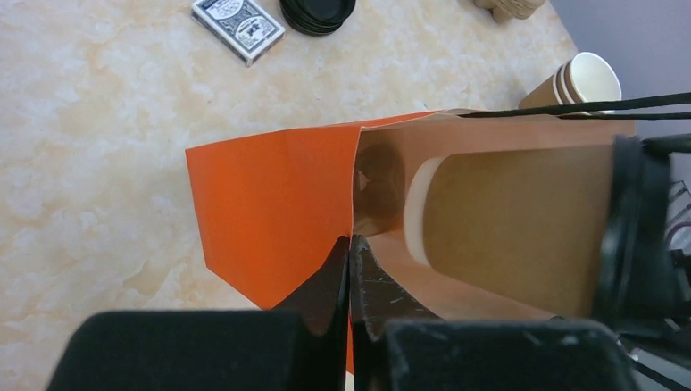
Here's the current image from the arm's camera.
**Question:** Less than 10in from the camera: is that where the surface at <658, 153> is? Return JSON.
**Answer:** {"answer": true}

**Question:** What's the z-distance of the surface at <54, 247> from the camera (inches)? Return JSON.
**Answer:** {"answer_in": 14.0}

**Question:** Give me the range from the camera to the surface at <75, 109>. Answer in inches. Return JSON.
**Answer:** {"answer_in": 15.3}

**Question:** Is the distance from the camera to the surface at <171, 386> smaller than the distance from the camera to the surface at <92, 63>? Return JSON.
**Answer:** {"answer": true}

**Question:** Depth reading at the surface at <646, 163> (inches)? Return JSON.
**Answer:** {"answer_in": 5.5}

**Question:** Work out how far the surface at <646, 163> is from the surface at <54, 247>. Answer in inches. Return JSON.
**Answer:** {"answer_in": 17.3}

